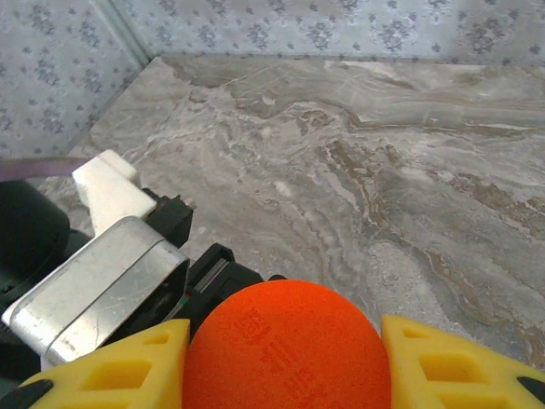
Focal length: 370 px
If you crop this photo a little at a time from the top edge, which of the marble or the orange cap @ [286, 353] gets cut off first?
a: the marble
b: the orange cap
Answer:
a
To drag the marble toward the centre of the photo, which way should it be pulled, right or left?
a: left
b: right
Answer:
a
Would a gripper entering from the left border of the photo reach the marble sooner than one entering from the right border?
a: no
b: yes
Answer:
a
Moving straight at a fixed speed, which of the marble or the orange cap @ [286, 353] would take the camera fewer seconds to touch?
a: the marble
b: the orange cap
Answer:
b
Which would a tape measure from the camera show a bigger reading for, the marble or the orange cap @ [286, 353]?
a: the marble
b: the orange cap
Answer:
a
